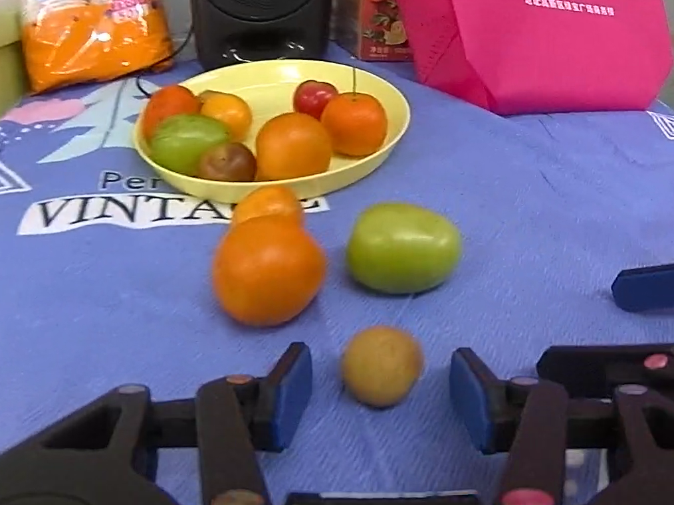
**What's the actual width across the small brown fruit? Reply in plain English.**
For the small brown fruit, the width is 1.0in.

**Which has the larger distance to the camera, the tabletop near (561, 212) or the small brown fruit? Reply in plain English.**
Of the tabletop and the small brown fruit, the more remote from the camera is the tabletop.

